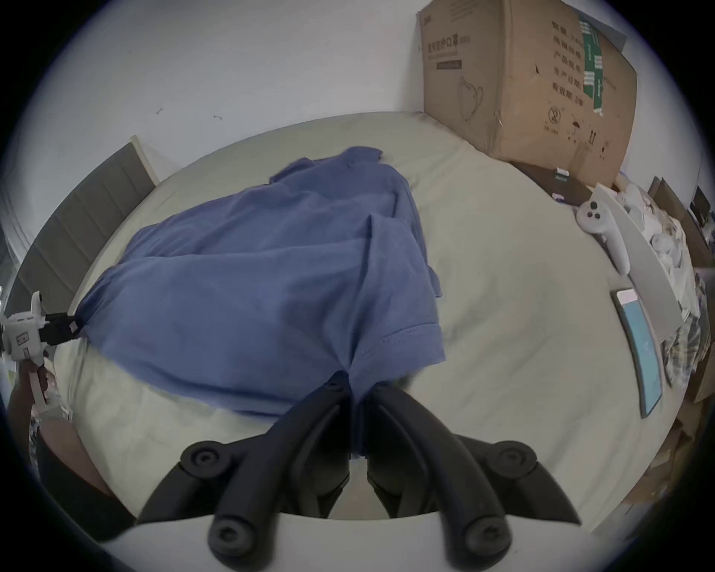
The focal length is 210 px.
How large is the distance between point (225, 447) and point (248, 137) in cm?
111.0

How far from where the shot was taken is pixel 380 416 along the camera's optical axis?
0.241ft

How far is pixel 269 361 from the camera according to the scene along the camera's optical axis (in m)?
0.14

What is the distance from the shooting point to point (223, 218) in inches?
9.28

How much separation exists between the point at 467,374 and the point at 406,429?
0.09 meters

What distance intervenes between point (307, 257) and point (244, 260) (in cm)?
6.3

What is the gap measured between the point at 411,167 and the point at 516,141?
0.28m

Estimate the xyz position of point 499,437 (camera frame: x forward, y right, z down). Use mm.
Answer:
(93, 92, 98)

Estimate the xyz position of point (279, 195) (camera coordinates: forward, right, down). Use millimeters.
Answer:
(244, -99, -117)

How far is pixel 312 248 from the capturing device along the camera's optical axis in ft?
0.61

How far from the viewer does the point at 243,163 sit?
0.44 m

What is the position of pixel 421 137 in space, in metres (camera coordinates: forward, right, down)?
(0.401, 0.150, -0.347)

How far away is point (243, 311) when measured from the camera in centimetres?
15.8

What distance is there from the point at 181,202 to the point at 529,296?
2.173 ft

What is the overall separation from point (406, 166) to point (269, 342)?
312 mm

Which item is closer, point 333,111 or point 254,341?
point 254,341

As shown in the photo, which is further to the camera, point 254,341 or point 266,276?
point 266,276

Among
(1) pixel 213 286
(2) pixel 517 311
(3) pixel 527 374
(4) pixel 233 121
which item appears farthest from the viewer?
(4) pixel 233 121

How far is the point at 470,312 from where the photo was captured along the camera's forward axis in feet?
0.48

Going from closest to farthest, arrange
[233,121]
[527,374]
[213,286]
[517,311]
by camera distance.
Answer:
[527,374] → [517,311] → [213,286] → [233,121]

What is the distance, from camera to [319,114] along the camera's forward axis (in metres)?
0.71

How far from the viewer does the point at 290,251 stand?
18.5 centimetres
